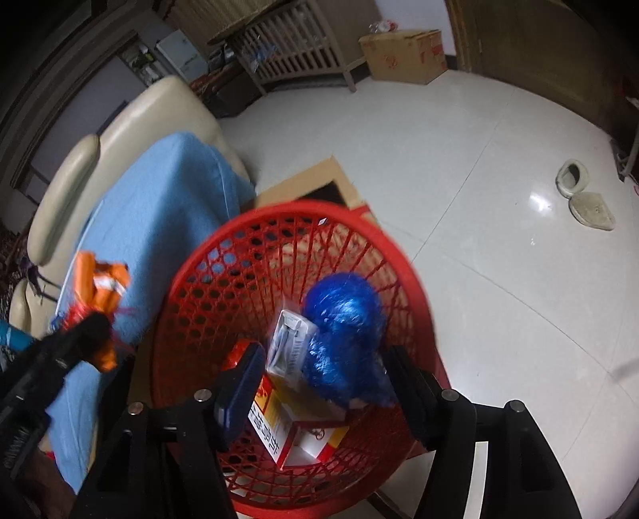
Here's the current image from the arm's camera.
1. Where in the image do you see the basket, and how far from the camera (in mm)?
(280, 223), 204 millimetres
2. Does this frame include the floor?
yep
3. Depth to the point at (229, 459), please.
169 millimetres
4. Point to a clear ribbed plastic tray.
clear ribbed plastic tray not visible
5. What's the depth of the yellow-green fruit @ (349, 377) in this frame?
no yellow-green fruit in view
